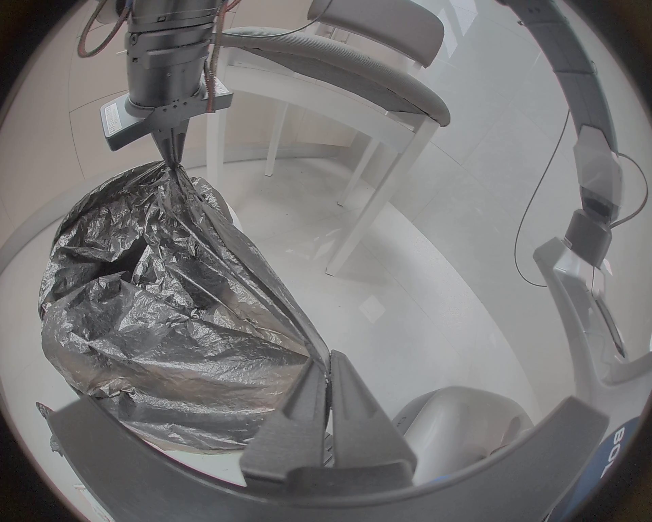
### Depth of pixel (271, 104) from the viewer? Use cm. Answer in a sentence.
Pixel (271, 104) is at a depth of 50.9 centimetres.

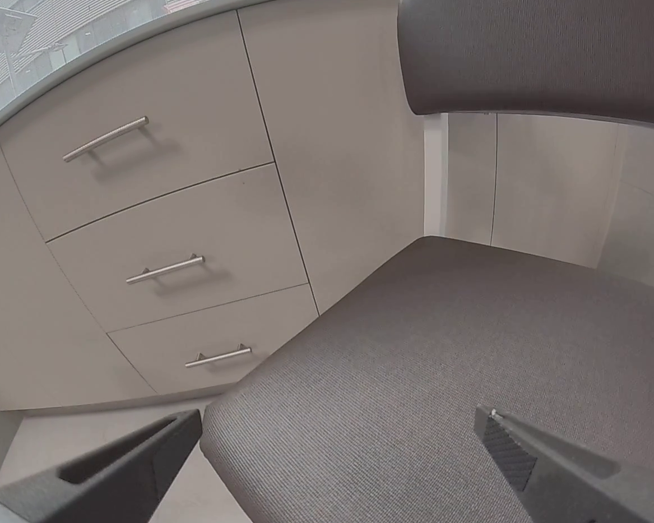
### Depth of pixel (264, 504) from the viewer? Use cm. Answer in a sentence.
Pixel (264, 504) is at a depth of 13.9 centimetres.

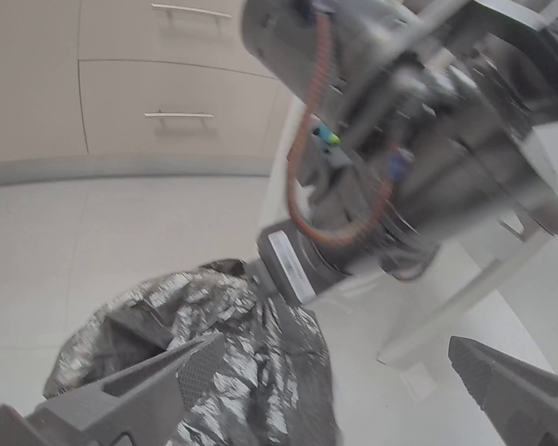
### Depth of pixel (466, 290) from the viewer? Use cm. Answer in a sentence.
Pixel (466, 290) is at a depth of 27.5 centimetres.

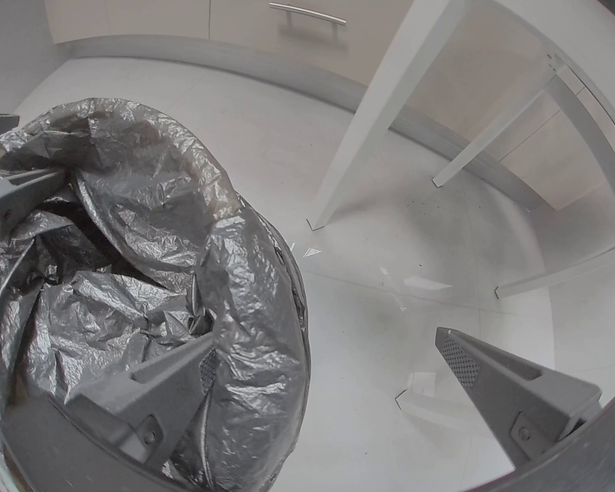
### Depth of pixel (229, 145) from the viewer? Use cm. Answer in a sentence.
Pixel (229, 145) is at a depth of 38.6 centimetres.

